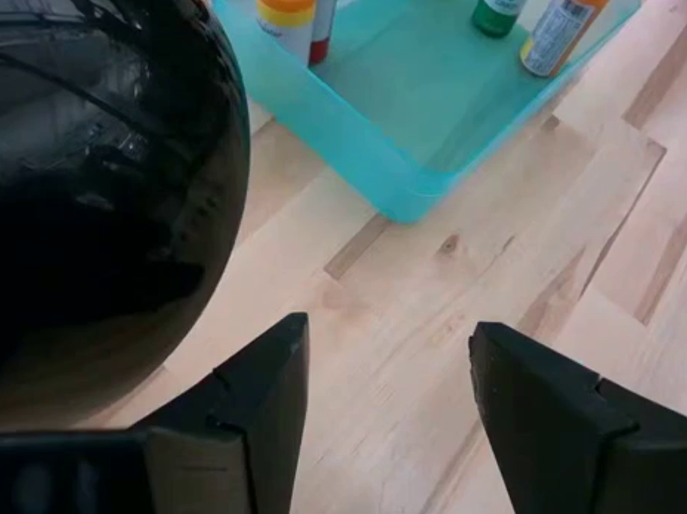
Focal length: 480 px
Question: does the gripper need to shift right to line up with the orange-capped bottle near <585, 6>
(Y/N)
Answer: Y

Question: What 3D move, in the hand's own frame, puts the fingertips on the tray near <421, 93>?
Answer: right by 4.1 cm / up by 4.5 cm / forward by 27.3 cm

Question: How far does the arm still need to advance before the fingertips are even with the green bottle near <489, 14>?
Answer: 32.2 cm

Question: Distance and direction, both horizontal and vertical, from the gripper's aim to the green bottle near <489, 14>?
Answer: right by 9.8 cm / up by 10.5 cm

